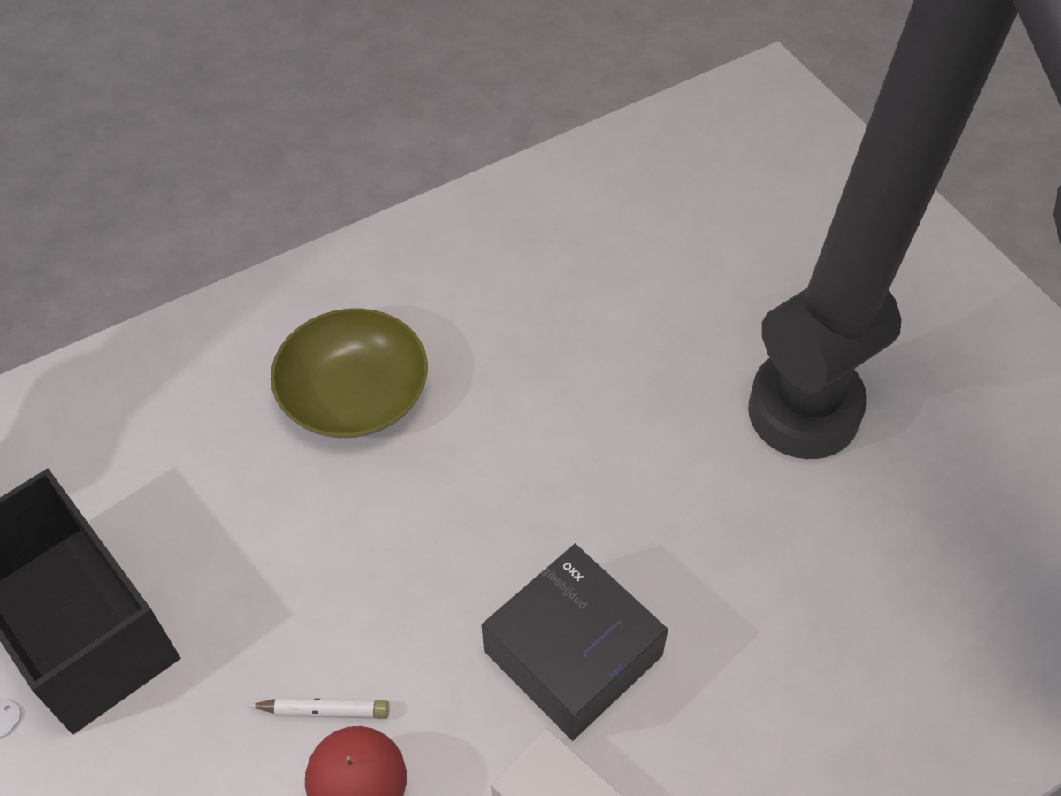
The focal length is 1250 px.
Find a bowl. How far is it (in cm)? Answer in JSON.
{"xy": [349, 372], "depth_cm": 102.7}
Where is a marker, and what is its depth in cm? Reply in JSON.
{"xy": [325, 707], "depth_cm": 85.9}
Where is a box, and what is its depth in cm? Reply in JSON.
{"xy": [574, 640], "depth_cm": 84.7}
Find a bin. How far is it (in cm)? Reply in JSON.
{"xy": [72, 608], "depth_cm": 91.2}
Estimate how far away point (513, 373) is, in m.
1.031
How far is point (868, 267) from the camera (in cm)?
80.8
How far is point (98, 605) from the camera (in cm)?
91.3
